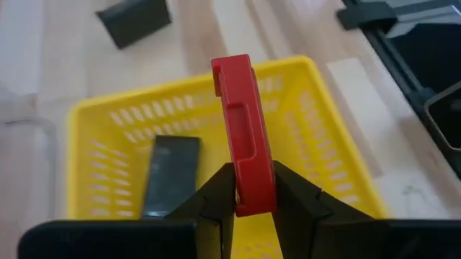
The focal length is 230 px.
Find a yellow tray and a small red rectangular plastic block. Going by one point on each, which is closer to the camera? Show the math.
Yellow tray: at (117, 121), depth ≈ 15.7 cm
Small red rectangular plastic block: at (235, 85), depth ≈ 9.1 cm
Depths: 9.1 < 15.7
Closer: small red rectangular plastic block
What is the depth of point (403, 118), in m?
0.208
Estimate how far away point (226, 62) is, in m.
0.093
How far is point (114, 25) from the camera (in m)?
0.211
